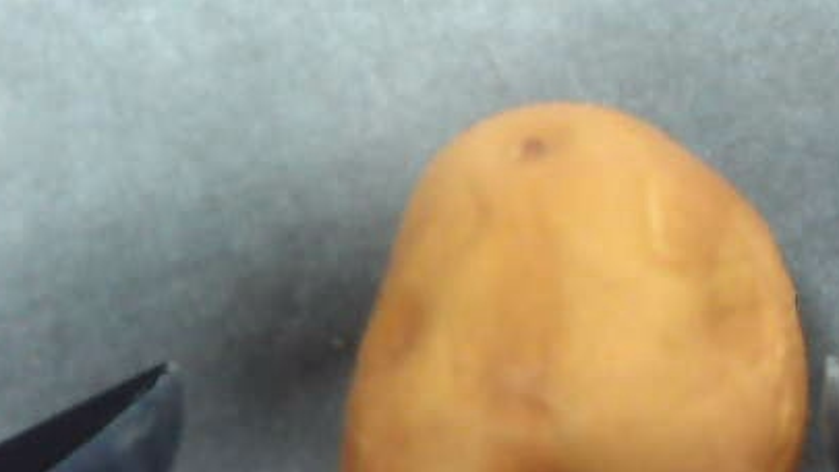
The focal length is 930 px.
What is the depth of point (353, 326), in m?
0.17
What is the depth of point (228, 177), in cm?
18.0
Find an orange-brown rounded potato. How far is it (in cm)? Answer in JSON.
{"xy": [579, 402], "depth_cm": 10.6}
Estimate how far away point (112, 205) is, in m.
0.18
